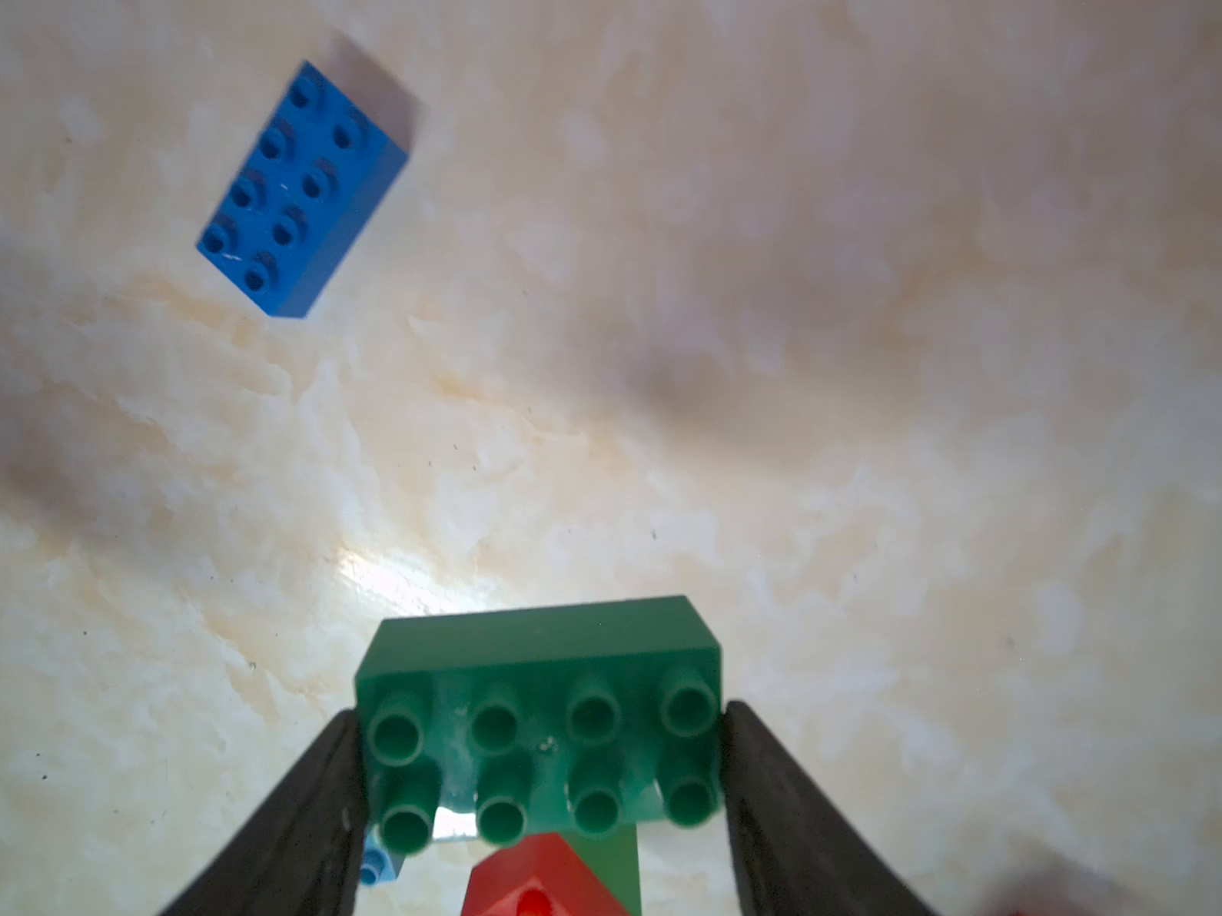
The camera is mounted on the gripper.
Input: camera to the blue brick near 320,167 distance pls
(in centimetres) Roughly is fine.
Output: Maybe 15 cm.
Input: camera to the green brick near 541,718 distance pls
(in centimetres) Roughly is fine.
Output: Maybe 8 cm.
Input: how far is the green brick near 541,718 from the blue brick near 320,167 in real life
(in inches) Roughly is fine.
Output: The distance is about 6 in.
